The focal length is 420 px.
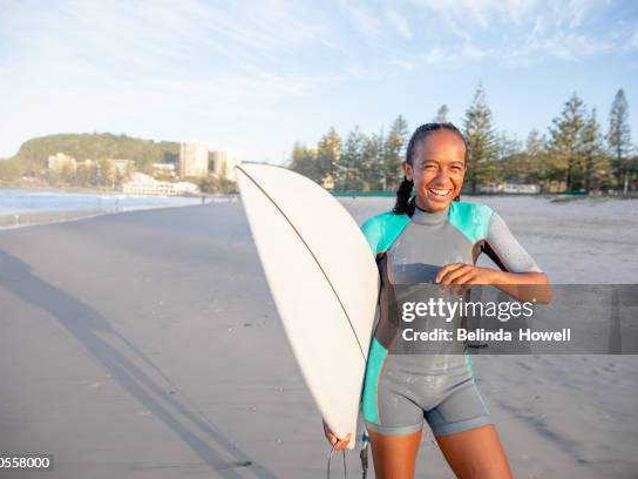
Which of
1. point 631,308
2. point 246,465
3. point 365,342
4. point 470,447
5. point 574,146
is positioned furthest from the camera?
point 574,146

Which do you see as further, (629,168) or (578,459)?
(629,168)

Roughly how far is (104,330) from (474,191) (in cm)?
4085

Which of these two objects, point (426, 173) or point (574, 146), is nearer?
point (426, 173)

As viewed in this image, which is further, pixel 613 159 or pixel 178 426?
pixel 613 159

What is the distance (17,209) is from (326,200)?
92.3ft

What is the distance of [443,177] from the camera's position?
1.33m

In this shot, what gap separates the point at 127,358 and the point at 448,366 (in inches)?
123

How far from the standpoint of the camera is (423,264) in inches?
54.6

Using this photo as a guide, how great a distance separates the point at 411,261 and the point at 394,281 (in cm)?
9

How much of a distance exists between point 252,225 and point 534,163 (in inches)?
2270

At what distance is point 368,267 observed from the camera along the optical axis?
1409 millimetres

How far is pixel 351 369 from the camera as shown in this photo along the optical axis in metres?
1.44

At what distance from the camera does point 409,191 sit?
4.96 ft

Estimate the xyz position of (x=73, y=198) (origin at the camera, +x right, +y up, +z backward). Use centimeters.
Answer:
(-2618, 431, -4544)

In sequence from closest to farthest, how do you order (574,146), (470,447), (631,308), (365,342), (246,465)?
(470,447)
(365,342)
(246,465)
(631,308)
(574,146)

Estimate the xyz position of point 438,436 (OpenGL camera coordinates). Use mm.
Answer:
(377, -621, -1333)

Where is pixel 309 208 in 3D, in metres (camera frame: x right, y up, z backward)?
(-0.03, 0.11, -1.46)

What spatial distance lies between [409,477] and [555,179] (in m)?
47.3

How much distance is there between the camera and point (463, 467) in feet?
4.07

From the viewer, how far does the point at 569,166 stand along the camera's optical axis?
40.1 meters

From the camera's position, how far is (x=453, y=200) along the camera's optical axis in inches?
59.4

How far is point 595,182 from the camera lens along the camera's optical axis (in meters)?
40.4
